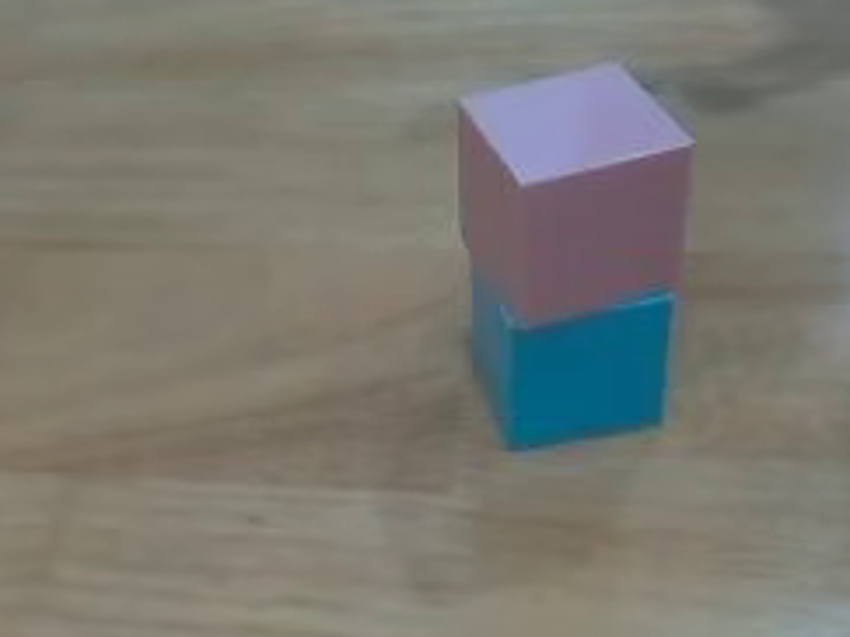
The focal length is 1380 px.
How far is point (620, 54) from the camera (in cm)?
36.0
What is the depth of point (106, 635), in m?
0.243
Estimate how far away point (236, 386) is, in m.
0.286
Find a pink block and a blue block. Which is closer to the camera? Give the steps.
Pink block: pixel (571, 159), depth ≈ 22.3 cm
Blue block: pixel (585, 376), depth ≈ 25.0 cm
Compare the depths: 22.3 < 25.0
Answer: pink block
